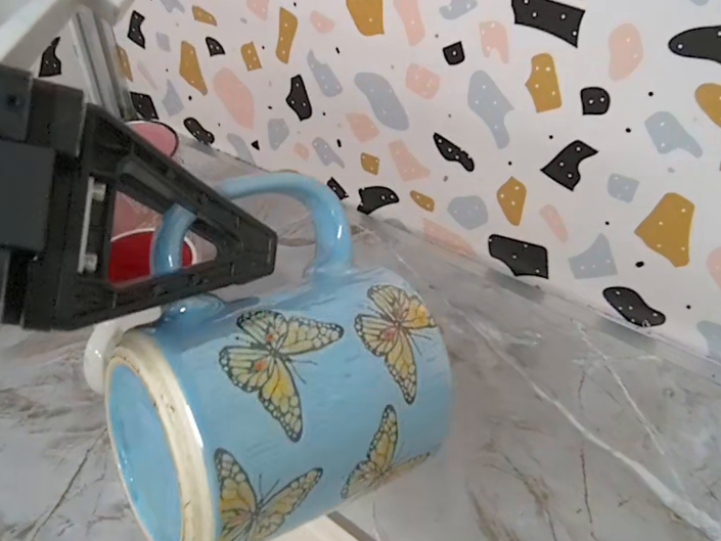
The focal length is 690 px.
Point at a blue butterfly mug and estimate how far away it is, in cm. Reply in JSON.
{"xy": [279, 403], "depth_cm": 22.2}
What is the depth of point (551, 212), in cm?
55.7
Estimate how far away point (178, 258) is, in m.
0.25
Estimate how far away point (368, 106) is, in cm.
61.8
